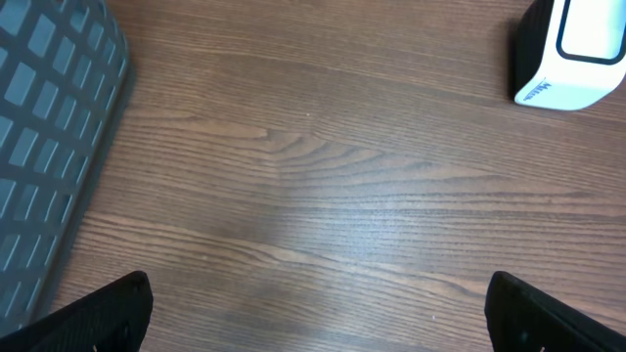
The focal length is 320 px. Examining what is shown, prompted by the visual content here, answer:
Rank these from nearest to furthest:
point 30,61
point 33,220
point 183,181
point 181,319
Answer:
point 30,61 → point 33,220 → point 181,319 → point 183,181

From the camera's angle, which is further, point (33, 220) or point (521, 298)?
point (33, 220)

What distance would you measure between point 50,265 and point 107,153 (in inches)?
4.79

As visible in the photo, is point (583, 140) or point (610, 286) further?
point (583, 140)

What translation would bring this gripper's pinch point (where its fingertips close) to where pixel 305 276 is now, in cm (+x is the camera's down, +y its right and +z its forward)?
(6.7, -0.8, 22.7)

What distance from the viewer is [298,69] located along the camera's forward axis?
37.3 centimetres

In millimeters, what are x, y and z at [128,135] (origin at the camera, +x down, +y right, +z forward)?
(-46, -203, 344)

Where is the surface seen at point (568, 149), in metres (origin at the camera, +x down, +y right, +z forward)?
(-0.034, 0.301, 0.371)

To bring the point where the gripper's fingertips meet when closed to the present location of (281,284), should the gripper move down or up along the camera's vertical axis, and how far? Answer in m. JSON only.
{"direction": "down", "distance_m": 0.074}

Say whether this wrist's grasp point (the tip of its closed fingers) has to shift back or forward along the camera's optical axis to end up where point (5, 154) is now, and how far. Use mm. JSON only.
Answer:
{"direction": "forward", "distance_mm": 104}

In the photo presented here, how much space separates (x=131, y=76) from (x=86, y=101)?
108 mm

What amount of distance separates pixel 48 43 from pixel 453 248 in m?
0.39

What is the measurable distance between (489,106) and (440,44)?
0.10 metres

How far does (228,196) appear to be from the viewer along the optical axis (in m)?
0.34

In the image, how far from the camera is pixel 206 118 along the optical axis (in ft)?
1.16

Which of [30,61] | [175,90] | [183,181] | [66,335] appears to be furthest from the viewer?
[175,90]

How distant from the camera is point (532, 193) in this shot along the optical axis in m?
0.36

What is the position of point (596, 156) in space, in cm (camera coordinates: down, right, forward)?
(-2.4, 33.3, 37.1)

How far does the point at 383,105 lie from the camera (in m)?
0.37

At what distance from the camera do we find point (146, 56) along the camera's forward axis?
36.6 cm

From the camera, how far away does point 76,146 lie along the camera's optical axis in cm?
26.8

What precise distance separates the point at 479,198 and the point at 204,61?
0.35m

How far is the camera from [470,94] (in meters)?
0.38

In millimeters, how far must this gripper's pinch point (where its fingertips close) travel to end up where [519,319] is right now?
54

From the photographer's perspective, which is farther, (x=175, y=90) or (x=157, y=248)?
(x=175, y=90)

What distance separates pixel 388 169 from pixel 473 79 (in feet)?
0.53

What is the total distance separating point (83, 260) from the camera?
31.3cm
